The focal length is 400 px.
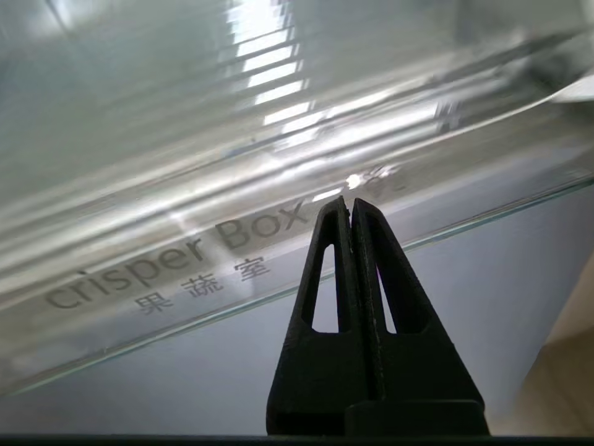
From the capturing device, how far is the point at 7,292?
294 mm

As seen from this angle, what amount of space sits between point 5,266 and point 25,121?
10.5cm

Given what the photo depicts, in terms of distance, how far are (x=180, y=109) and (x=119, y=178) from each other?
0.067 metres

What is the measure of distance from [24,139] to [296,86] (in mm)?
201

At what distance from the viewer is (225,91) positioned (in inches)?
11.92

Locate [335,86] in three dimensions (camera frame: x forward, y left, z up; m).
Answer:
(0.294, -0.029, 0.101)

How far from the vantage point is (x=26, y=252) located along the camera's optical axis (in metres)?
0.294

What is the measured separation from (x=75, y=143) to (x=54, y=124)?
0.062 ft

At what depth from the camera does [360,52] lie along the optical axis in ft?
0.973

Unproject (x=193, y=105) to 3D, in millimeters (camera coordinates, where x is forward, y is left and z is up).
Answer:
(302, 77, 88)

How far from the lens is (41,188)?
295 mm

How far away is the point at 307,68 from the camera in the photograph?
0.987 ft

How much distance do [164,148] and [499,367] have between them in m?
0.543

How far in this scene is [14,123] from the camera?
0.955 feet

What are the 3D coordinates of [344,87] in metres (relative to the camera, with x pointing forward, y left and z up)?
(0.292, -0.036, 0.100)

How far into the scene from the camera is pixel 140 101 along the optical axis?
0.299m

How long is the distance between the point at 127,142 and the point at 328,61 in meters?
0.161

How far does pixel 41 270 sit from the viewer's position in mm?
294
